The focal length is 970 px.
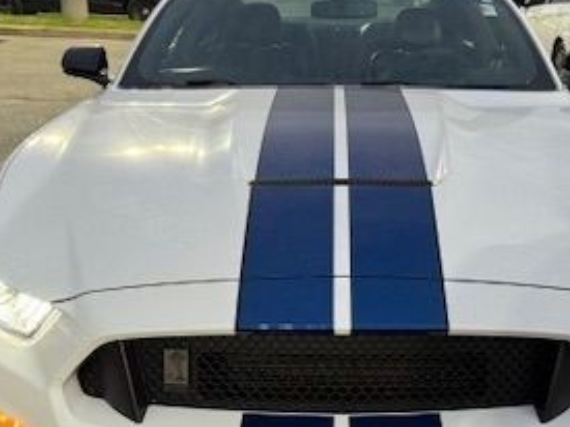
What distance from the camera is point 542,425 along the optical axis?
1.91 meters

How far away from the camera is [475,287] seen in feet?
6.50

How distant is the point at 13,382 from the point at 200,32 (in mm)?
2036

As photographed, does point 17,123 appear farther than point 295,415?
Yes

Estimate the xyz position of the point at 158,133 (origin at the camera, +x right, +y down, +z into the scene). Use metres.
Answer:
(-0.37, -0.23, 2.87)

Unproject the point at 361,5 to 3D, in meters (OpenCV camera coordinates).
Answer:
(0.30, -0.82, 3.81)

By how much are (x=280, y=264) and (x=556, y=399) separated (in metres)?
0.63

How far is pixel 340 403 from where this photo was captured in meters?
1.96

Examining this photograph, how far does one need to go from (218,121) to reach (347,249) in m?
0.98

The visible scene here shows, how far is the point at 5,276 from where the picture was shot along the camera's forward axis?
215 cm

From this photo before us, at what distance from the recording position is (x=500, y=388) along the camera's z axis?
1972 mm

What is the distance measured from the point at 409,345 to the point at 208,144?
3.34 ft

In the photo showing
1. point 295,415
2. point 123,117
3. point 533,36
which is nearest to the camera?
point 295,415

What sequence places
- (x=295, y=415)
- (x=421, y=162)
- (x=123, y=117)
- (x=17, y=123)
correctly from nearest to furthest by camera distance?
(x=295, y=415), (x=421, y=162), (x=123, y=117), (x=17, y=123)

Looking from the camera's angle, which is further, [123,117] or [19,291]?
[123,117]

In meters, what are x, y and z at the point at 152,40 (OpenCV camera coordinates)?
(-0.51, -0.67, 3.79)

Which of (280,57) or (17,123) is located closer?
(280,57)

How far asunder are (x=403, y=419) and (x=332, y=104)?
138cm

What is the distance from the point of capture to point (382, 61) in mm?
3569

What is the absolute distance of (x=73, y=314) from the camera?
2.00 metres

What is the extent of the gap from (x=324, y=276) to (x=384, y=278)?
0.12m

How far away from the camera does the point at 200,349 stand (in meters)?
1.99

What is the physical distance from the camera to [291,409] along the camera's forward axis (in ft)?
6.43
